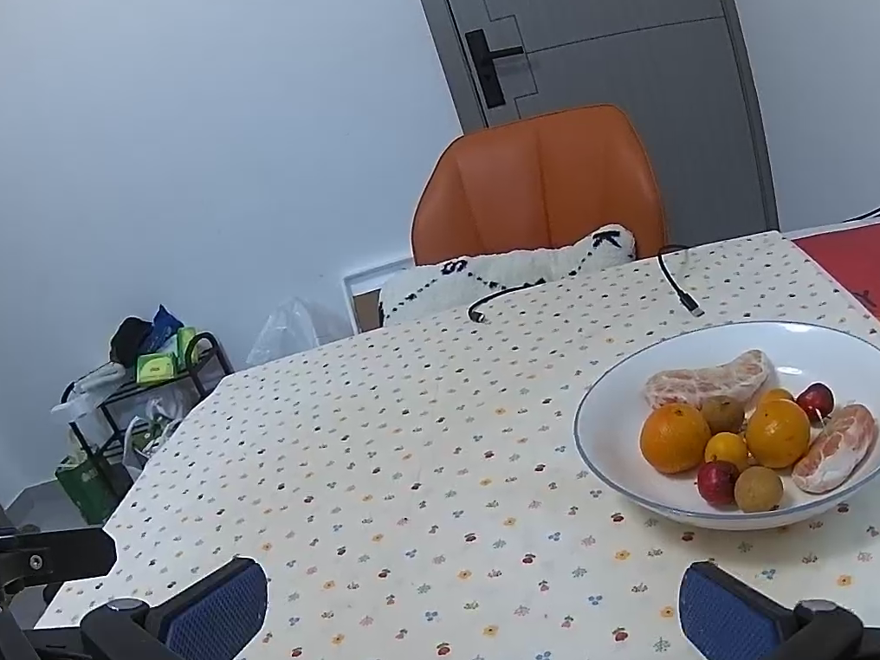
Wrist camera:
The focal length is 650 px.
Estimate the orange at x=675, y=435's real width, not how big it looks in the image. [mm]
Just about 38 millimeters.

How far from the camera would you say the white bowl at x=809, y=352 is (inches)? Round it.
Maybe 16 inches.

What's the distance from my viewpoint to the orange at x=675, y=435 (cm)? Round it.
The orange at x=675, y=435 sits about 36 centimeters away.

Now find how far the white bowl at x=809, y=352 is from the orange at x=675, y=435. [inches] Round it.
About 5 inches.

